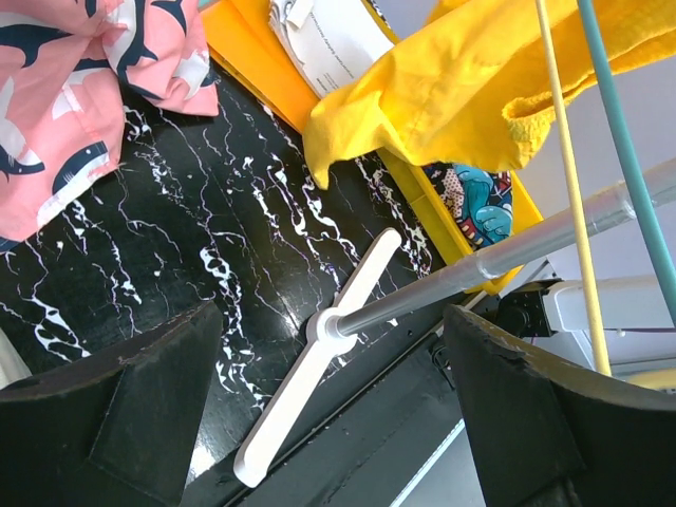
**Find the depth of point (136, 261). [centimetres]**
approx. 41.8 cm

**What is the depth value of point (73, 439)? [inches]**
approx. 2.6 in

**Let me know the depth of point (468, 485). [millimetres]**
approx. 545 mm

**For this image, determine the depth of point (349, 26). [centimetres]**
approx. 71.8 cm

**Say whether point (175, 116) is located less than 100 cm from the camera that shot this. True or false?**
true

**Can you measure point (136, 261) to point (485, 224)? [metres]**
approx. 0.468 m

